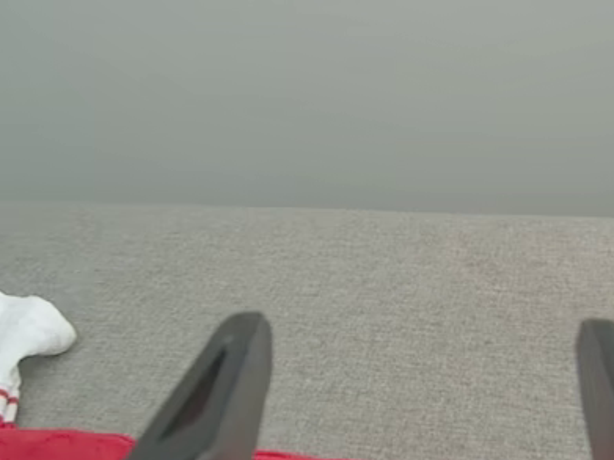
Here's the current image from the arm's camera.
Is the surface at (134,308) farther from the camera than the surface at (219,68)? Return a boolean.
False
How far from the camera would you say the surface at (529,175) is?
~25.2 inches
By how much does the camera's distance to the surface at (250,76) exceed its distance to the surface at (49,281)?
~10.1 inches
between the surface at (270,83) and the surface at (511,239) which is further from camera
The surface at (270,83)
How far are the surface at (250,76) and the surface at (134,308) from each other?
~13.4 inches
